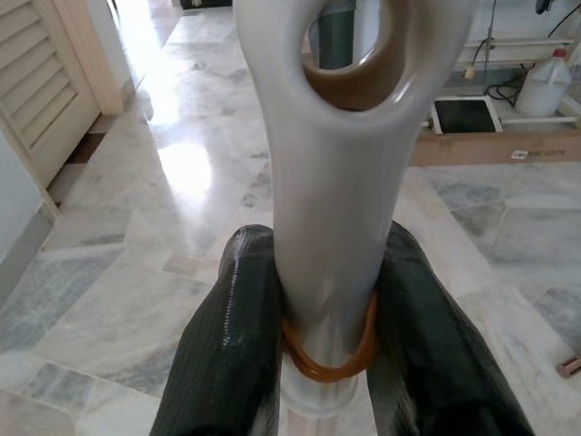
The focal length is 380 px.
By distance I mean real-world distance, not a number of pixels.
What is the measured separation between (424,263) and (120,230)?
1.200 meters

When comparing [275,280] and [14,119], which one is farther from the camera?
[14,119]

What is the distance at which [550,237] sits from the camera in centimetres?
106.9

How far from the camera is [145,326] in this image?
907 mm

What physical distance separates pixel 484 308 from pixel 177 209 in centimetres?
90.6

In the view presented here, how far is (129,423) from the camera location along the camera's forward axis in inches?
30.00

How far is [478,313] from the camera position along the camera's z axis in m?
0.903

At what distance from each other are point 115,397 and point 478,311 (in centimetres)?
83.7

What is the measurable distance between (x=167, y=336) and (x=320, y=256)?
2.995 ft

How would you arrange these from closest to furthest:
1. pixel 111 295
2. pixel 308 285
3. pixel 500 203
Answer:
pixel 308 285, pixel 111 295, pixel 500 203

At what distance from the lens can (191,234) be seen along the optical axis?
1123mm

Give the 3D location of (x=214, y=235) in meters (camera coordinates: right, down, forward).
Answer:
(-0.223, 0.052, 1.117)

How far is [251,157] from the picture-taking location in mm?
1401

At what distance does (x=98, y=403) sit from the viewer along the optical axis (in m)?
0.791

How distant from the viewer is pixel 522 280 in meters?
0.965

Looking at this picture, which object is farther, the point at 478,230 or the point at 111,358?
the point at 478,230

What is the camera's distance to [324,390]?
0.277ft

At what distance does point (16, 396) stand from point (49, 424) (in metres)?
0.109

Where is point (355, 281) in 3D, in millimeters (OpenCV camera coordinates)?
(12, 11, 68)

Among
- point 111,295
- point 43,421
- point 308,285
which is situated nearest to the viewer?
point 308,285

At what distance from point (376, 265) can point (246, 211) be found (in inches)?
44.42

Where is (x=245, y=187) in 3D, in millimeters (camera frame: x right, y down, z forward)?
(-151, -100, 1274)

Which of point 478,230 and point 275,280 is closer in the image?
point 275,280
